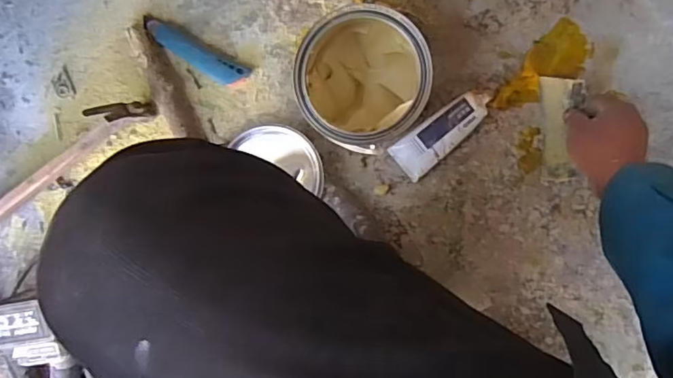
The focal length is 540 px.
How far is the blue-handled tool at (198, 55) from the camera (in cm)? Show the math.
Edge pixels: (146, 21), (244, 79)
True size across the view: about 15.8 cm
Apparent size = sqrt((244 - 146)^2 + (79 - 21)^2) = 114 px
Distance = focal length * true size / apparent size = 540 * 15.8 / 114 = 74.8 cm
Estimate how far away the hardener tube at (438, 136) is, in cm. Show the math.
Edge pixels: (399, 167), (488, 94)
True size across the view: about 15.1 cm
Apparent size = sqrt((488 - 399)^2 + (167 - 94)^2) = 115 px
Distance = focal length * true size / apparent size = 540 * 15.1 / 115 = 70.9 cm
